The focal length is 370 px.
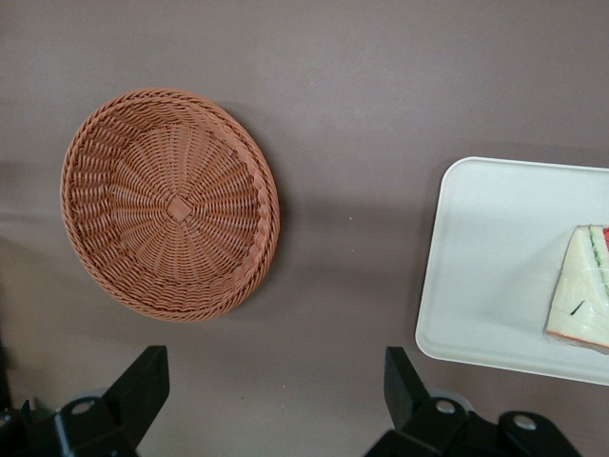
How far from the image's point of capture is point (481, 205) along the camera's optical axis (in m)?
0.445

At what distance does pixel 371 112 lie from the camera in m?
0.442

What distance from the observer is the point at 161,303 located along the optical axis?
500mm

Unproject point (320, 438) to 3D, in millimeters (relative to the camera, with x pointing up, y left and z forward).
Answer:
(-315, -20, 564)

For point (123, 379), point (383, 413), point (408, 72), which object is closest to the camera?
point (123, 379)

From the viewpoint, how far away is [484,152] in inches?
16.99

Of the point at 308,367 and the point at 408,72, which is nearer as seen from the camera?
the point at 408,72

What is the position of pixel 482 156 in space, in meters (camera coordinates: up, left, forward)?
(0.090, -0.207, 0.433)

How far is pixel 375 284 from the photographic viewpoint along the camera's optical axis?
49.1 cm

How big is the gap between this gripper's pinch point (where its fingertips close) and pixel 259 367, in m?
0.420

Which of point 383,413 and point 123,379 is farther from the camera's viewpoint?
point 383,413

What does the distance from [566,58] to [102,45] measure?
555 millimetres

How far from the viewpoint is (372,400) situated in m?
0.533

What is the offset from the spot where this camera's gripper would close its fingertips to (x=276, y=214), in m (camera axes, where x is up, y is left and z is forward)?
(0.074, 0.024, 0.270)

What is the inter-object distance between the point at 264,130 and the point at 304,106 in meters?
0.059

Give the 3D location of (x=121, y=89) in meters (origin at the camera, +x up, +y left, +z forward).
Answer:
(0.190, 0.246, 0.486)

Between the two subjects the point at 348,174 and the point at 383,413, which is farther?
the point at 383,413

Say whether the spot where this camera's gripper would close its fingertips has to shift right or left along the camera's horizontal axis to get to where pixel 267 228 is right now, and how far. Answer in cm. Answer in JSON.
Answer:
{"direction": "left", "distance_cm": 3.4}

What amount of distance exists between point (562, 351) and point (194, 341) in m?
0.507

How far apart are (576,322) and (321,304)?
0.984ft

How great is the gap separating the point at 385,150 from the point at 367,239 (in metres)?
0.114

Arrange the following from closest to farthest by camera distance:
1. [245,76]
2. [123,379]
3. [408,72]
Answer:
[123,379] < [408,72] < [245,76]

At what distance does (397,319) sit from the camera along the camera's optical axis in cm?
49.8

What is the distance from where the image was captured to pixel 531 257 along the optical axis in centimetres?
44.9

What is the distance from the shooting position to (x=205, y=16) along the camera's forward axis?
17.61 inches

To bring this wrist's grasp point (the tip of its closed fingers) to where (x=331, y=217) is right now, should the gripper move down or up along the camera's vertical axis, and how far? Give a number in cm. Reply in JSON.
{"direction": "up", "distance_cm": 7.3}

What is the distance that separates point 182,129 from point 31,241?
316mm
